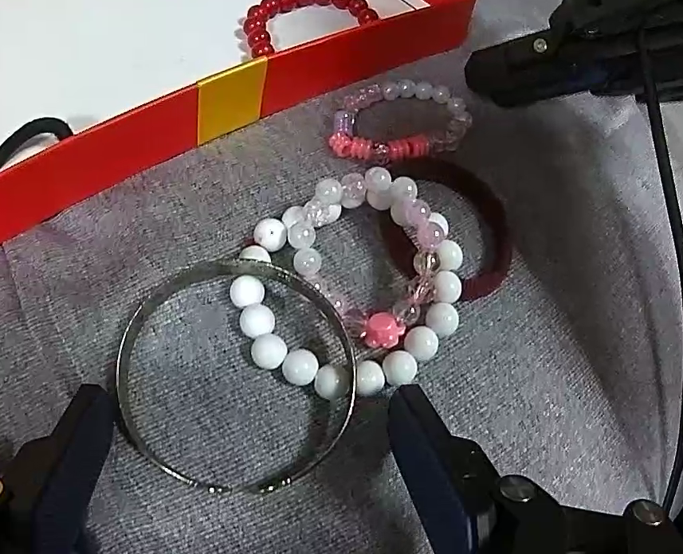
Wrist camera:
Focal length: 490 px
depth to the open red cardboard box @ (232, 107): 16 centimetres
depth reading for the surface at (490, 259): 16 centimetres
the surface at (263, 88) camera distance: 16 centimetres
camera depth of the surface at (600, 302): 16 centimetres
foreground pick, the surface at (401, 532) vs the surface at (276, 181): The surface at (401, 532)
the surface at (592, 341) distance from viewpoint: 16 centimetres
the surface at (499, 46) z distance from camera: 17 centimetres
